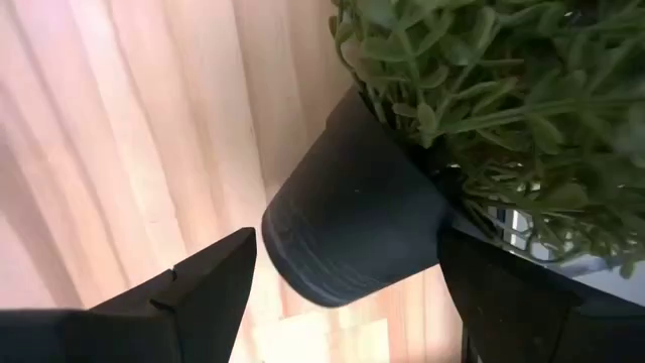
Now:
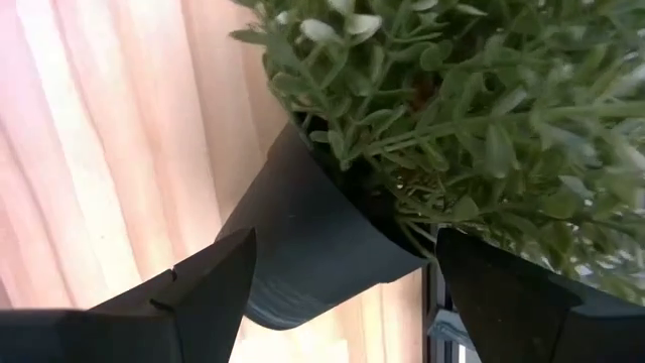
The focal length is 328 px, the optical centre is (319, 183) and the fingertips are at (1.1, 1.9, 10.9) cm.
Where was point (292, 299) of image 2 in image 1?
[350, 277]
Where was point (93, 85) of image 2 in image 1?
[140, 64]
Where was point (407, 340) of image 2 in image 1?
[447, 324]
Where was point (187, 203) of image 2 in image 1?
[234, 184]
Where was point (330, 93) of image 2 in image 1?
[422, 60]
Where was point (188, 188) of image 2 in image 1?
[235, 168]
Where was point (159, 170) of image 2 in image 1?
[206, 149]
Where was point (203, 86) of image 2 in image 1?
[249, 58]
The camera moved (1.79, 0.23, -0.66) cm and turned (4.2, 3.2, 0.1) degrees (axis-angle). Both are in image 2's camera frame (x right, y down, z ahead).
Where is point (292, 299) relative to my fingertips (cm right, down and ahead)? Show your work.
Match in image 1: (350, 277)
Lens distortion: small
Without the rotation = (350, 277) rotated by (-4.2, -3.2, -0.1) degrees = (332, 303)
Parallax in x = 332 - 292 = 40 px
Pixels from centre = 332 - 319 = 13 px
Depth = (focal length · move right - pixels from centre · move ahead) / parallax = (328 · 1.79 - 13 · (-0.66)) / 40 = (587.12 - (-8.58)) / 40 = 595.7 / 40 = 14.9 cm
Right of the camera = (x - centre x) · depth / focal length = (292 - 319) · 14.9 / 328 = -1.2 cm
Down from the camera = (y - centre y) · depth / focal length = (299 - 183) · 14.9 / 328 = 5.3 cm
From the fingertips = (right, down, depth) - fingertips = (-1.2, 5.3, 14.9) - (1.1, 1.9, 10.9) = (-2.3, 3.4, 4.0) cm
Is that point where the fingertips would close? no
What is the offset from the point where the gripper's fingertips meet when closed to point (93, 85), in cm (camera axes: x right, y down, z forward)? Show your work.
Match in image 1: (140, 64)
Lens distortion: small
Without the rotation = (140, 64) rotated by (-4.2, -3.2, -0.1) degrees = (120, 88)
Parallax in x = 120 - 93 = 27 px
Pixels from centre = 120 - 319 = -199 px
Depth = (focal length · move right - pixels from centre · move ahead) / parallax = (328 · 1.79 - (-199) · (-0.66)) / 27 = (587.12 - 131.34) / 27 = 455.78 / 27 = 16.9 cm
Right of the camera ≈ -11.8 cm
Down from the camera ≈ -5.1 cm
From the fingertips = (right, down, depth) - fingertips = (-11.8, -5.1, 16.9) - (1.1, 1.9, 10.9) = (-12.9, -7.0, 6.0) cm
Is that point where the fingertips would close? no
